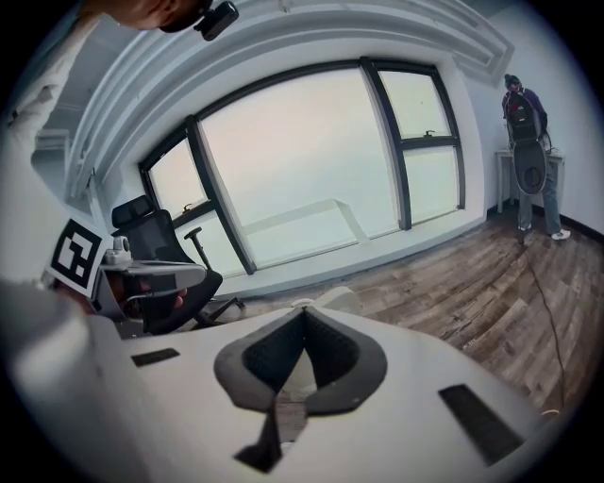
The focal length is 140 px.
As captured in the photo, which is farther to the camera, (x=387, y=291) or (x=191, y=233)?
(x=387, y=291)

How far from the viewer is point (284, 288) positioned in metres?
1.181

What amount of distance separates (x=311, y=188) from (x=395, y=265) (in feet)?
3.154

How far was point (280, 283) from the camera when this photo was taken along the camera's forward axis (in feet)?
3.845

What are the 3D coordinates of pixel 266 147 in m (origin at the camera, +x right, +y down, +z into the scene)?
(-0.319, -0.788, 1.106)

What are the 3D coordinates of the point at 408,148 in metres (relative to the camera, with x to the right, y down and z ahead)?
(0.970, -0.824, 1.011)

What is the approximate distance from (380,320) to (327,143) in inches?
53.33

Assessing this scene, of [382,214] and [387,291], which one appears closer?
[387,291]

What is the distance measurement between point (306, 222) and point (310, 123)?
0.893 m

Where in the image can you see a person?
(535, 100)

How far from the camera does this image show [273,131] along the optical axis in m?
1.056

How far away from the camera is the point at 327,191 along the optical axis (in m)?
1.239

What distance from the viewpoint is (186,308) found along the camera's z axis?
55.3 cm

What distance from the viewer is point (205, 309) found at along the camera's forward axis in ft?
3.879

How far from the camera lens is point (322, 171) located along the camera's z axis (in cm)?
117.6

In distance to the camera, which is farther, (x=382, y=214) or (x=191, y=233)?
(x=382, y=214)

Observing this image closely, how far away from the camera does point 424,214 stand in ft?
4.163

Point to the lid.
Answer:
(333, 300)

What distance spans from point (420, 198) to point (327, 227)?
1.046 meters
